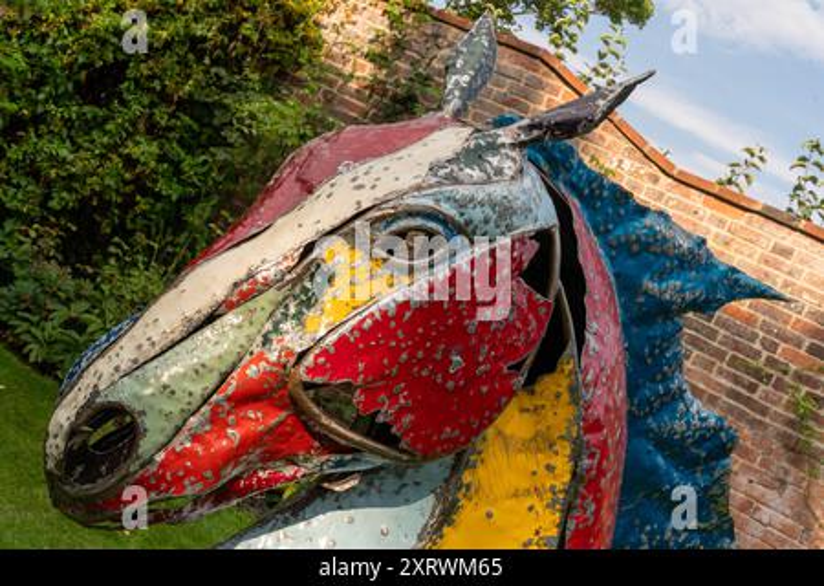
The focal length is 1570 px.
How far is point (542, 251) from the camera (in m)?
2.145
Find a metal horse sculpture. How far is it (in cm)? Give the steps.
Location: (420, 359)
Endpoints: (57, 409), (771, 293)
Span in the image = sqrt((771 - 57)^2 + (409 - 293)^2) = 723 px
Actual span ≈ 95.0 cm
Distance from the camera = focal length * actual span / span in the image = 1570 * 95.0 / 723 = 206.3 cm
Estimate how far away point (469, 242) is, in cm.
203.5
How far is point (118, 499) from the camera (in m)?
1.947
